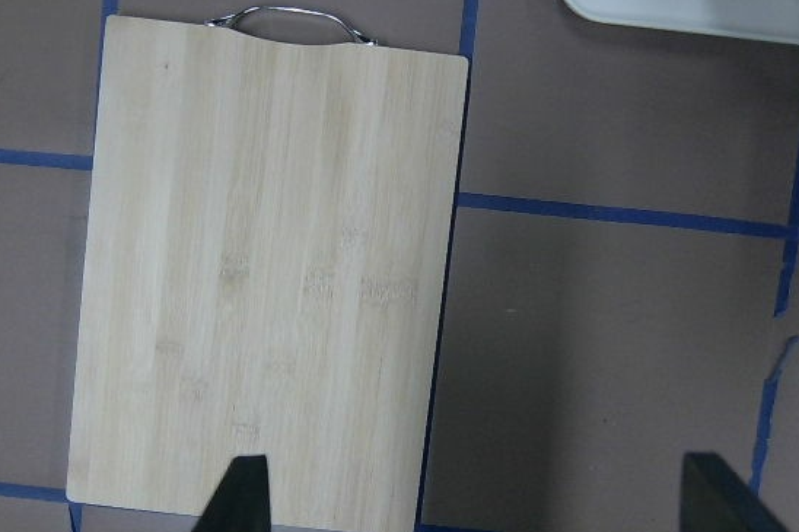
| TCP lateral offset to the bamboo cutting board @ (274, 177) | left 11.0cm |
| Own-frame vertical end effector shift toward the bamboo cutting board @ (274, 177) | up |
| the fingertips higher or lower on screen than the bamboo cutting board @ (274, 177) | lower |
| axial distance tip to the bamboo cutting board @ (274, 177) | 30.1cm |
